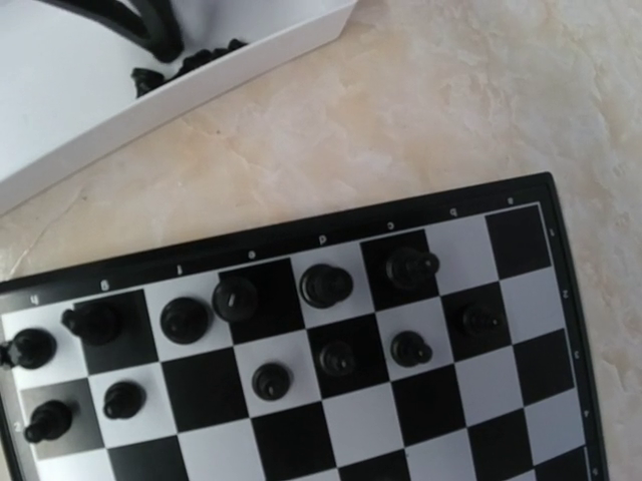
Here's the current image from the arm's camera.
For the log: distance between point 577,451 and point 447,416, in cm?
7.9 centimetres
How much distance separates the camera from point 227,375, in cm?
21.0 centimetres
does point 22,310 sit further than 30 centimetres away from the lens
no
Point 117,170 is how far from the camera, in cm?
22.7 centimetres
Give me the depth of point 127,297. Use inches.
8.1 inches
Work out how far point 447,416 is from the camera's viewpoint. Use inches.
8.8 inches
